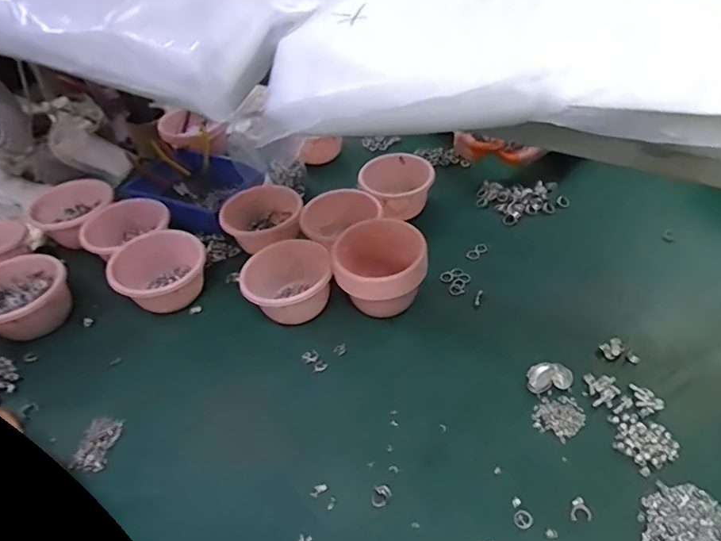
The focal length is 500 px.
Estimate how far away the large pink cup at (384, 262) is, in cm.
83.8
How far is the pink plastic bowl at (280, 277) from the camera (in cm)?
84.3
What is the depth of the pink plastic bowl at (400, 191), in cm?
103.2
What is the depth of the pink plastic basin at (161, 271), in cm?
87.2
